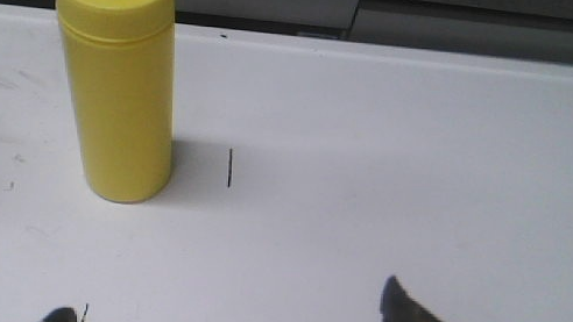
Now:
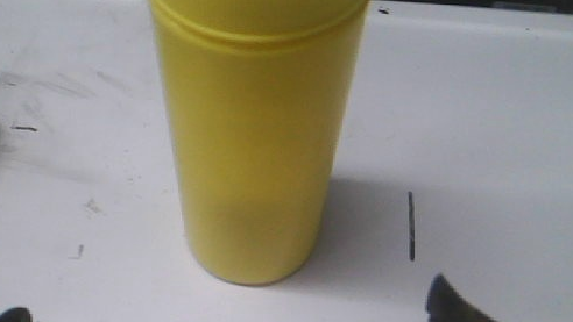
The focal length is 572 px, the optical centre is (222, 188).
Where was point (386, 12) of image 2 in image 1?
[225, 36]
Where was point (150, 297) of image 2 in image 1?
[61, 211]
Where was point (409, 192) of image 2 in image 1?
[230, 148]
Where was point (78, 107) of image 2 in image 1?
[6, 95]
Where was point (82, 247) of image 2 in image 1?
[12, 183]
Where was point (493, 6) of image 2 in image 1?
[296, 34]
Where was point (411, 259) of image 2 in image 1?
[228, 187]
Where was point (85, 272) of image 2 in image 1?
[16, 198]
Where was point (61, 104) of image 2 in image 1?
out of view
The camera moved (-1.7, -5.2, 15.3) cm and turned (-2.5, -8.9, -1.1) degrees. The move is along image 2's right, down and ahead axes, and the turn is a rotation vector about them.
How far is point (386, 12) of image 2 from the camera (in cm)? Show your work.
In image 1: (225, 36)
Lens distortion: small
Without the rotation = (225, 36) rotated by (2.5, 8.9, 1.1) degrees = (319, 8)
Disparity in x = 319 - 386 = -67 px
Pixels from centre = 319 - 222 = 97 px
Depth = (focal length * move right - pixels from centre * move ahead) / disparity = (572 * (-1.7) - 97 * 15.3) / (-67) = (-972.4 - 1484.1) / (-67) = -2456.5 / (-67) = 36.7 cm
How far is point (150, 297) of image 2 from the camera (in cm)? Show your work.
In image 1: (61, 211)
Lens distortion: small
Without the rotation = (61, 211) rotated by (2.5, 8.9, 1.1) degrees = (154, 183)
Disparity in y = 183 - 297 = -114 px
Pixels from centre = 183 - 188 = -5 px
Depth = (focal length * move down - pixels from centre * move ahead) / disparity = (572 * (-5.2) - (-5) * 15.3) / (-114) = (-2974.4 - (-76.5)) / (-114) = -2897.9 / (-114) = 25.4 cm
